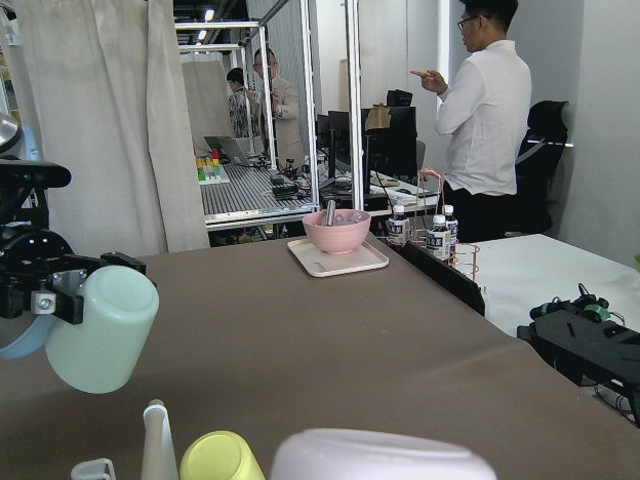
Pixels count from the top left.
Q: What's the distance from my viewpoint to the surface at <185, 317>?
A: I'd estimate 102.0 cm.
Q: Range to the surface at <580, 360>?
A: About 74.4 cm.
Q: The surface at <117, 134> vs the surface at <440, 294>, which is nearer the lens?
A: The surface at <440, 294> is in front.
